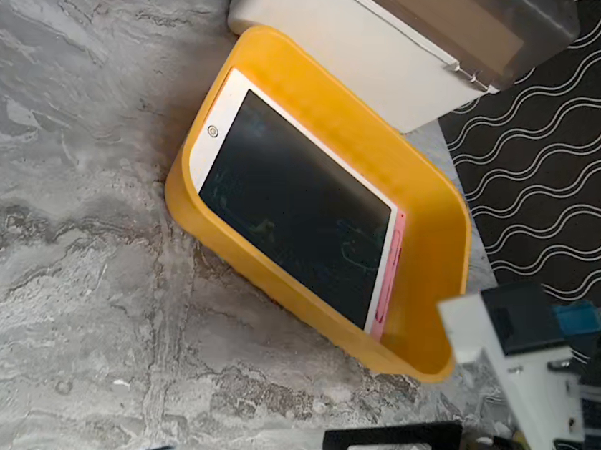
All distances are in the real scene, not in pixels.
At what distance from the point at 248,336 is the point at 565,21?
45.9 centimetres

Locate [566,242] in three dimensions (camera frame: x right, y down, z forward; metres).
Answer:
(0.336, 0.024, 0.797)

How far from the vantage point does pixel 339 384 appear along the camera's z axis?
1.788 ft

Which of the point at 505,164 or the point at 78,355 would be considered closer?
the point at 78,355

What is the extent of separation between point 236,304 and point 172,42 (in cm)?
25.5

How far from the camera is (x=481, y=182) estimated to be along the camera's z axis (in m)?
0.867

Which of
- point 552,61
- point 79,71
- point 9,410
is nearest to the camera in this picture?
point 9,410

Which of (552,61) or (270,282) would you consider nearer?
(270,282)

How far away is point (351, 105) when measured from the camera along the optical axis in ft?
1.948

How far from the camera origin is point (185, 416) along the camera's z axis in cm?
41.7

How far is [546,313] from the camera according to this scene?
0.262 metres

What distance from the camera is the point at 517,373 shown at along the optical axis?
0.815 feet

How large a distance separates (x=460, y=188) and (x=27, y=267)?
70.8cm

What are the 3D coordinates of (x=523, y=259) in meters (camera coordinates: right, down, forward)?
(0.301, 0.048, 0.833)

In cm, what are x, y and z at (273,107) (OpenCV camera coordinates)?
(-3.6, -12.5, 56.2)

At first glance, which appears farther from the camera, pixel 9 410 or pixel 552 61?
pixel 552 61

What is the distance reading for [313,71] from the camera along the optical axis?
566mm

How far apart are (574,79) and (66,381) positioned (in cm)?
74.0

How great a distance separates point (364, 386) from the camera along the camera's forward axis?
569mm

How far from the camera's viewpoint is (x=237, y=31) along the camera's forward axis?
57.5cm

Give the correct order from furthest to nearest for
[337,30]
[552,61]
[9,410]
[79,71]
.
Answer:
1. [552,61]
2. [337,30]
3. [79,71]
4. [9,410]

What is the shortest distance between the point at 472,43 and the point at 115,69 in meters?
0.402

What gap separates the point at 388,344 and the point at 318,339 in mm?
96
